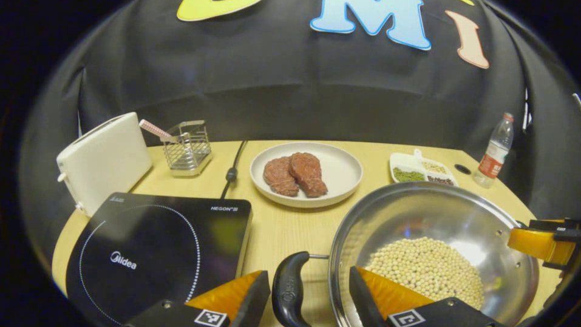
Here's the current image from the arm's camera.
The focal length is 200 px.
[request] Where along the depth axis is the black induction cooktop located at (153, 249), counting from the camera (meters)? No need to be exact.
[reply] approx. 0.15 m
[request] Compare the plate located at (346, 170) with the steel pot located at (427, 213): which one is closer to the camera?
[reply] the steel pot
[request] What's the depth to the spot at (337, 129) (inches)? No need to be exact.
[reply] approx. 22 in
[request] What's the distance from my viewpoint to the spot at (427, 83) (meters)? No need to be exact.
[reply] approx. 0.45 m
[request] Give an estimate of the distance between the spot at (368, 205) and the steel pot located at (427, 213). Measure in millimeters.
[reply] approx. 114 mm
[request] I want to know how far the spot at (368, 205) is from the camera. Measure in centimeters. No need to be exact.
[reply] approx. 20 cm
